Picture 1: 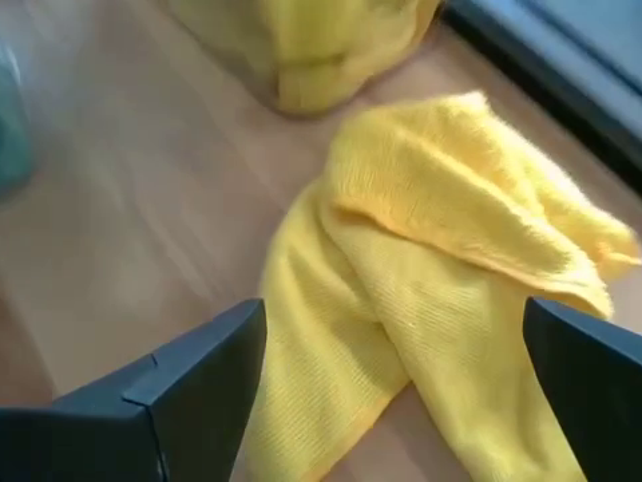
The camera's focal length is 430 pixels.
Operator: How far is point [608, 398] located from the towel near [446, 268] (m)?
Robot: 0.137
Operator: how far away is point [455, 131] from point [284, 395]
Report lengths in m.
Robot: 0.167
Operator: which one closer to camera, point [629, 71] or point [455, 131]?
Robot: point [455, 131]
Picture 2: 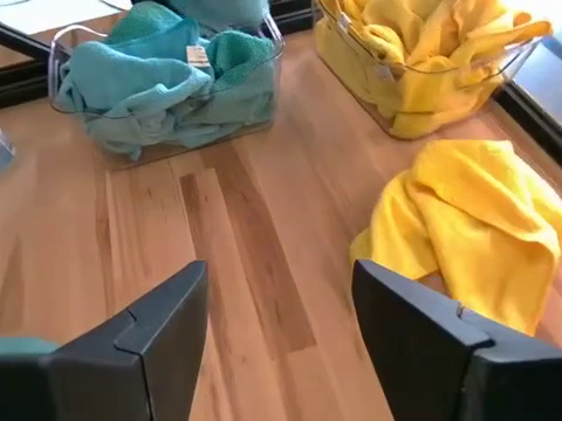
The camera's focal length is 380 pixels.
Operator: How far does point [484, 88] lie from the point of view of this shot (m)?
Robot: 0.432
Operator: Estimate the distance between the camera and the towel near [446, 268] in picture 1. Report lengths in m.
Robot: 0.207
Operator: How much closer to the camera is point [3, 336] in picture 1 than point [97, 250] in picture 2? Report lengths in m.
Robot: 0.179
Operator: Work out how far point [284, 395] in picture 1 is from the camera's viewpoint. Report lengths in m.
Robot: 0.177
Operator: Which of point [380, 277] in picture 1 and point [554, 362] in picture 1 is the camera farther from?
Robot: point [380, 277] in picture 1
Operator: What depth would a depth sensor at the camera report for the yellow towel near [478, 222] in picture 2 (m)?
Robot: 0.378
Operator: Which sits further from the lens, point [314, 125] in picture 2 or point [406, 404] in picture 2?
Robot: point [314, 125] in picture 2
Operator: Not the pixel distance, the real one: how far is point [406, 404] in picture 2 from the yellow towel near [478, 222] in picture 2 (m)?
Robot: 0.340
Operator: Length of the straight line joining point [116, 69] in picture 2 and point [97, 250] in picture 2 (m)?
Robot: 0.191
